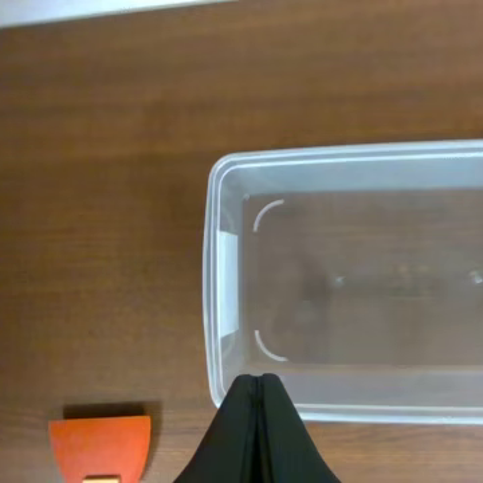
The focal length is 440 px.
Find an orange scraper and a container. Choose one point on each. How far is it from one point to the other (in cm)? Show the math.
Orange scraper: at (101, 444), depth ≈ 39.7 cm
Container: at (446, 277), depth ≈ 38.4 cm
Difference in the image plane ≈ 34.6 cm
Depth difference = 39.7 - 38.4 = 1.3 cm
Straight-line distance = sqrt(difference in the image plane^2 + depth difference^2) = sqrt(34.6^2 + 1.3^2) = 34.6 cm
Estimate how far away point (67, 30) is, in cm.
44.3
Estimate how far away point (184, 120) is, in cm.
42.2
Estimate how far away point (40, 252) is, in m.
0.430
